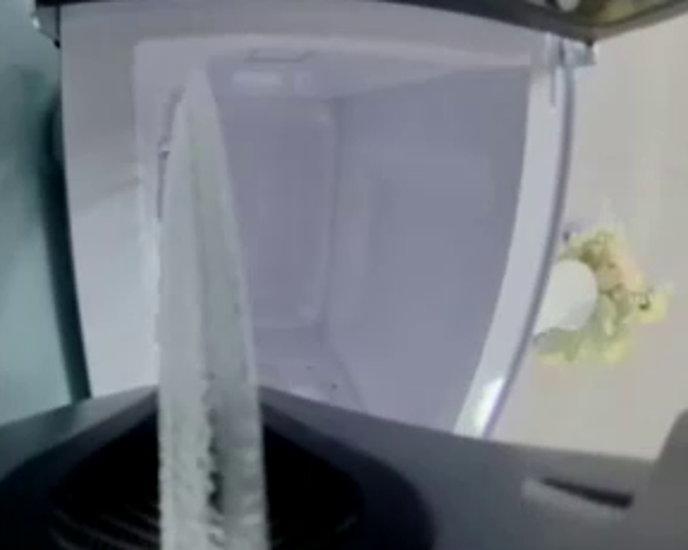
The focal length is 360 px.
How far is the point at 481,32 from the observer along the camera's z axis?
135 millimetres

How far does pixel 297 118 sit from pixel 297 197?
0.08 meters

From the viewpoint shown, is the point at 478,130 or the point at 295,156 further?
the point at 295,156

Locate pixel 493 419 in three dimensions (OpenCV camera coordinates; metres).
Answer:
(0.097, 0.089, 0.239)

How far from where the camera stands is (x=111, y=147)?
98mm

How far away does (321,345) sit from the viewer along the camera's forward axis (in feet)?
1.37

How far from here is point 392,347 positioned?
30.5 cm

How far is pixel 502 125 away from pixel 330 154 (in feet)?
0.75

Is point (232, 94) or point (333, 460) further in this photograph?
point (232, 94)

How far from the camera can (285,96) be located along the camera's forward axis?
0.34m

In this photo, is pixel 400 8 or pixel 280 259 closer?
pixel 400 8

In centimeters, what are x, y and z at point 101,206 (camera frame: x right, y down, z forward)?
(-8.3, -2.3, 10.5)

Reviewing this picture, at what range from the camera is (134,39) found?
8.7 centimetres

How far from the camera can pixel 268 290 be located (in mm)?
416

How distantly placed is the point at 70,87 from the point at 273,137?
0.28 meters

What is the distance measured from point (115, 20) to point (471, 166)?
0.637ft

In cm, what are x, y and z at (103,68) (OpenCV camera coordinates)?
(-7.3, -6.8, 8.7)

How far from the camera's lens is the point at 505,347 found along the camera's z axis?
0.21 m

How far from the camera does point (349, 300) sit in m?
0.38

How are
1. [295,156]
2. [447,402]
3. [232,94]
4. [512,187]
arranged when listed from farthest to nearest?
[295,156] → [232,94] → [447,402] → [512,187]

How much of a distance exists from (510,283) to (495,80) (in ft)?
0.33

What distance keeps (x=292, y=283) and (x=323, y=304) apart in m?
0.04

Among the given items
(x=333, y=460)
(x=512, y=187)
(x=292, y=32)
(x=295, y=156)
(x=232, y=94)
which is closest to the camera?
(x=333, y=460)
